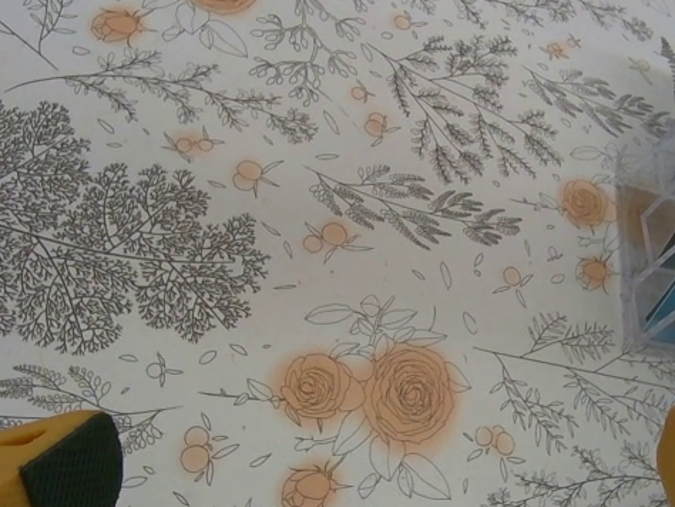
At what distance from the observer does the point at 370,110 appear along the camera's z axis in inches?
11.02

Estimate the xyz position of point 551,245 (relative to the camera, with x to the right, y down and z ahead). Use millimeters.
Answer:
(110, -4, 282)

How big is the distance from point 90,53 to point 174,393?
0.155 metres

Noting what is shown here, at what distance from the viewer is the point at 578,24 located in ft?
1.085

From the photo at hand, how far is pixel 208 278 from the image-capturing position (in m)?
0.239

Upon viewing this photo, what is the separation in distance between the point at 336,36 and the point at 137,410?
0.200m

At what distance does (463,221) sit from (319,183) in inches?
2.90

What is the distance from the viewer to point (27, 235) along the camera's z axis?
22.8 cm

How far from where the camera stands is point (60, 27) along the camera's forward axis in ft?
0.838

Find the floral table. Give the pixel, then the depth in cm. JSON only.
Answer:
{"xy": [212, 242], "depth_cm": 24.4}

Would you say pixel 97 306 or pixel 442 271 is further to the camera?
pixel 442 271

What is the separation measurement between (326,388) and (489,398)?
0.075m

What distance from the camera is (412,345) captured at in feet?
0.823

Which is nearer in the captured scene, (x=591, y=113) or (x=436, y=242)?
(x=436, y=242)

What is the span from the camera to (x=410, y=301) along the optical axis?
257 mm

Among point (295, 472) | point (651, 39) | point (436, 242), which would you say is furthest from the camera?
point (651, 39)

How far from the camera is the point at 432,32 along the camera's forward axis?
0.303 meters

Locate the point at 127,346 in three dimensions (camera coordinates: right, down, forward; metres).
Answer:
(-0.081, 0.036, 0.225)
